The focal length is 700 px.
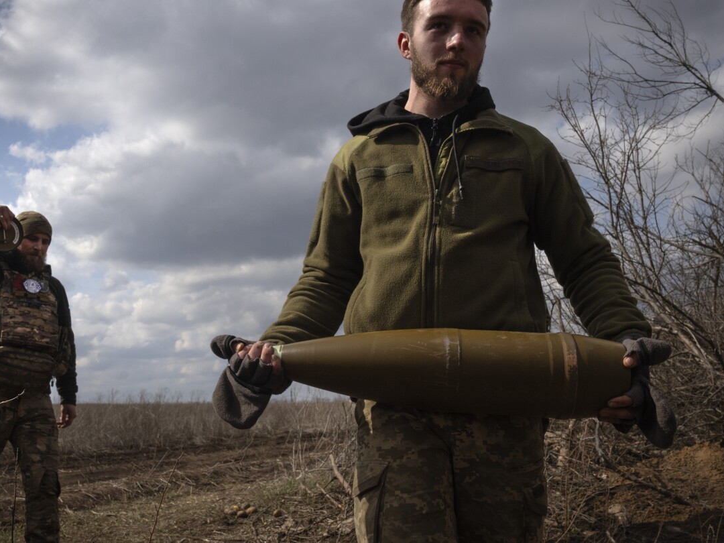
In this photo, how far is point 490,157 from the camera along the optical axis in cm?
249

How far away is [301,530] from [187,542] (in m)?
0.86

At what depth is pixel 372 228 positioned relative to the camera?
8.23 feet

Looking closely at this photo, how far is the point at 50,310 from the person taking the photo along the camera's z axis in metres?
5.01

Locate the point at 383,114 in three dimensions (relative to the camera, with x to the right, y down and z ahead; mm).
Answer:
(83, -605, 2703)

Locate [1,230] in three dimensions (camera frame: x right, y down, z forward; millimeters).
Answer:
(-2536, -285, 4757)

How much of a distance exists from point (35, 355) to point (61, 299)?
64 cm

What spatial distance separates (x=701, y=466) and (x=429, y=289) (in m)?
4.47

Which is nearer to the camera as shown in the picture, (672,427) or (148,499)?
(672,427)

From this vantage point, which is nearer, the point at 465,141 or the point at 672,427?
the point at 672,427

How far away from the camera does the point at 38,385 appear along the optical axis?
4.71 meters

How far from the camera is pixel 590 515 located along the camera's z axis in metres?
5.00

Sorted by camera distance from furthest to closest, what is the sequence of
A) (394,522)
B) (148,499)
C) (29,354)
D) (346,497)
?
(148,499), (346,497), (29,354), (394,522)

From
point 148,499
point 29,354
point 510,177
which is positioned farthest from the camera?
point 148,499

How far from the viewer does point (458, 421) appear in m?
2.28

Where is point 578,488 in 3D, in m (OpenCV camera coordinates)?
(1.56, 1.57, 5.15)

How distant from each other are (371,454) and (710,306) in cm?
498

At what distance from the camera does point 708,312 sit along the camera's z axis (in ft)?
20.4

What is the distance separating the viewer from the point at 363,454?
2.31 m

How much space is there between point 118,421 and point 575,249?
15.4m

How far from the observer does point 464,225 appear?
7.80 feet

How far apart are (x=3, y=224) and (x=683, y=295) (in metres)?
5.93

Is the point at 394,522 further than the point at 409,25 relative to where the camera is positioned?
No
